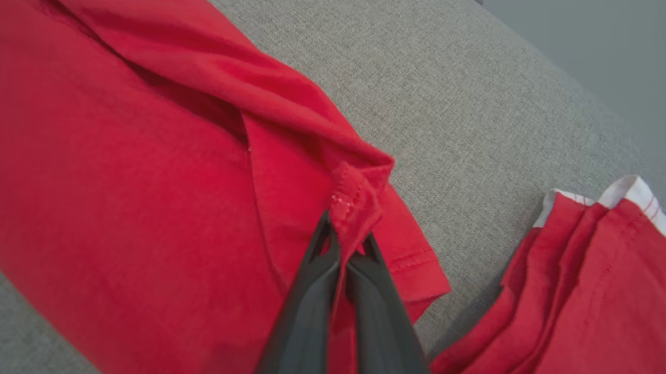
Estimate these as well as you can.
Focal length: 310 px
* **more distant of the surface at (439,150) / the surface at (62,200):** surface at (439,150)
* **the surface at (226,2) camera depth (cm):** 17
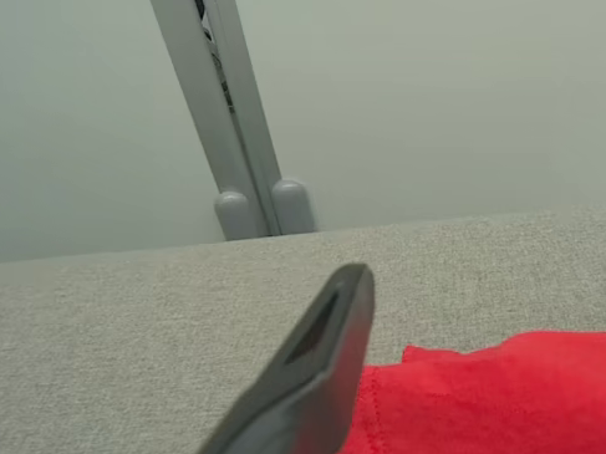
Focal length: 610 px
* **more distant of the surface at (239,122) / the surface at (581,379):** surface at (239,122)
* **the surface at (436,31) camera depth (cm):** 52
